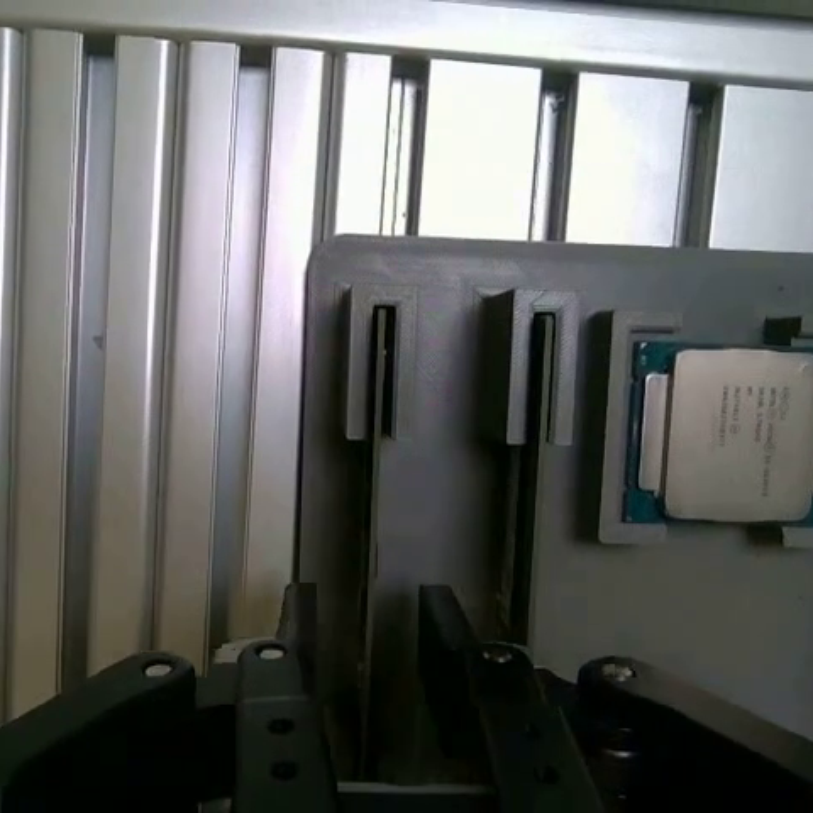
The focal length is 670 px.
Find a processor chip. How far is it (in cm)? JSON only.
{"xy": [730, 434], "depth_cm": 16.0}
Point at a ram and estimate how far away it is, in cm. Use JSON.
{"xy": [371, 492], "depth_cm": 16.4}
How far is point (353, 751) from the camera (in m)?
0.17
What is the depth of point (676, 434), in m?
0.16
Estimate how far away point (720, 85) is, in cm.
17.6
